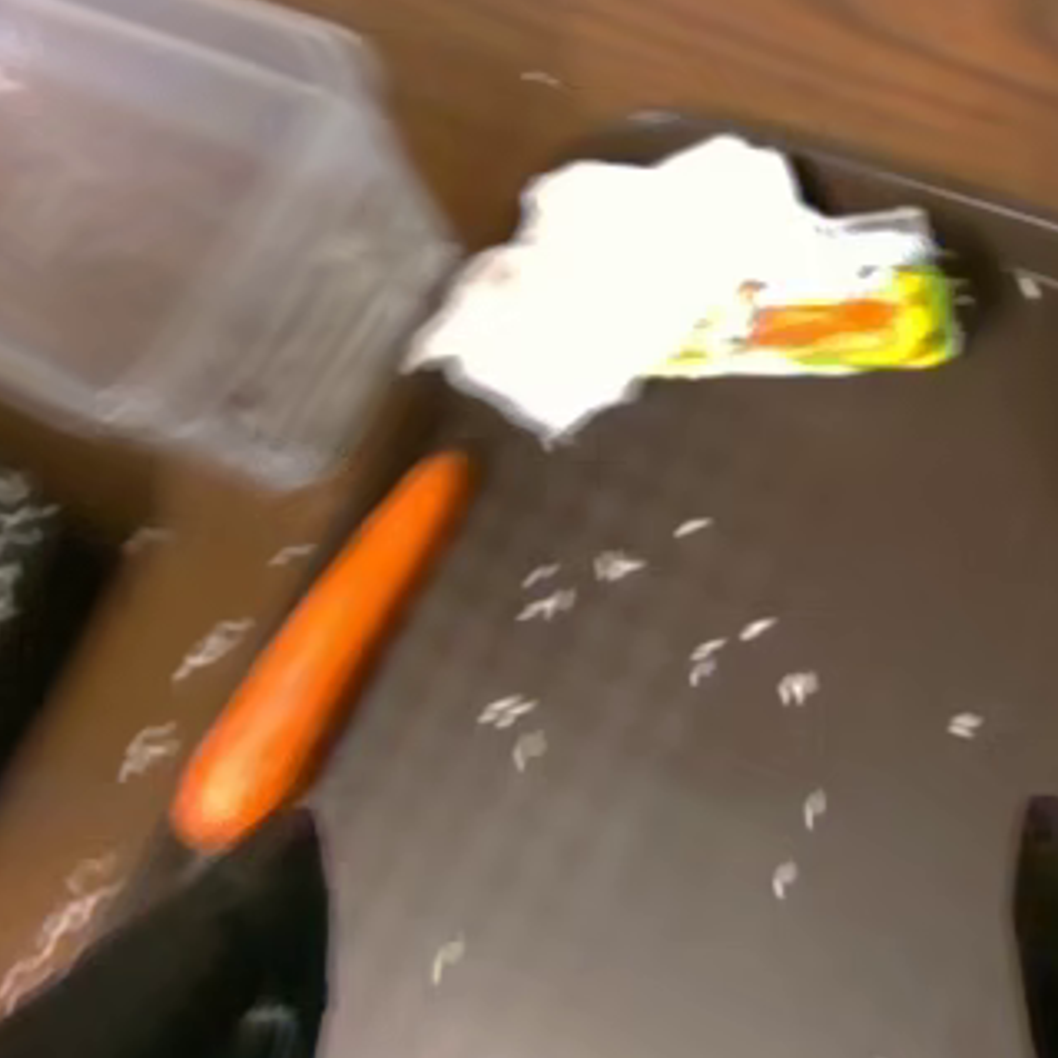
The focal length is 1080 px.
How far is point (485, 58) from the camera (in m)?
0.420
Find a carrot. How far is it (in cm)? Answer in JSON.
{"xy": [257, 754], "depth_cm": 31.7}
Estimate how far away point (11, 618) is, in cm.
36.4
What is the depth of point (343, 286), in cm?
33.6
